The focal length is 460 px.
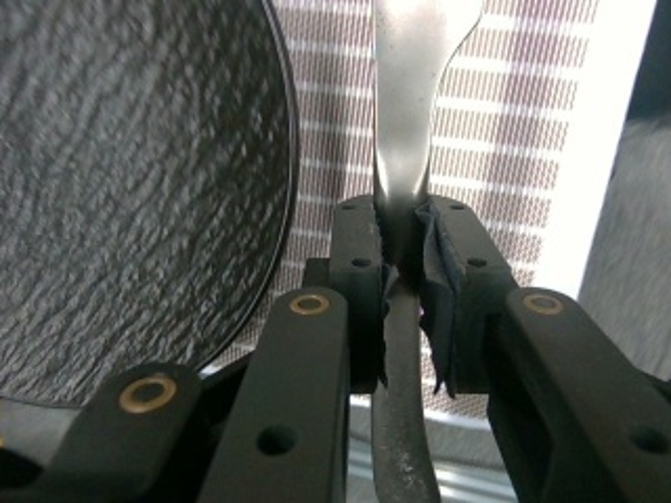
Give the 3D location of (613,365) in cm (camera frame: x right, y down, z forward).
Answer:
(3.7, 1.5, 5.8)

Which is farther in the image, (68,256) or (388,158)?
(68,256)

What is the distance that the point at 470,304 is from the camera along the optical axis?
7.8cm

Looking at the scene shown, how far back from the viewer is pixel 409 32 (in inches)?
3.70

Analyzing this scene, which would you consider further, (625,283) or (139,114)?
(625,283)

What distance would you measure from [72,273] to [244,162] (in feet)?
0.301

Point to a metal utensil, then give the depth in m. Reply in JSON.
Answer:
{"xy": [407, 116], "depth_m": 0.100}

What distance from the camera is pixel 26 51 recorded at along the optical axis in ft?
0.561

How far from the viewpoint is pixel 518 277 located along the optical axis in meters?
0.164

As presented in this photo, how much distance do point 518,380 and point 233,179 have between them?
0.394 ft

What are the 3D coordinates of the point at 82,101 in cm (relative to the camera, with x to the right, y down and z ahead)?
(-9.2, -5.5, 17.2)

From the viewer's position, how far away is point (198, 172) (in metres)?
0.167

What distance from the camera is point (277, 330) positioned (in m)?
0.069

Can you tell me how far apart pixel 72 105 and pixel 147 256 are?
6.1 centimetres

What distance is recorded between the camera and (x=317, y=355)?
0.064 metres

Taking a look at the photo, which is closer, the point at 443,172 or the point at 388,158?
the point at 388,158

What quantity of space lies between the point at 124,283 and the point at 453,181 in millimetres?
134

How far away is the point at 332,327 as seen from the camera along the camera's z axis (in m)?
0.070
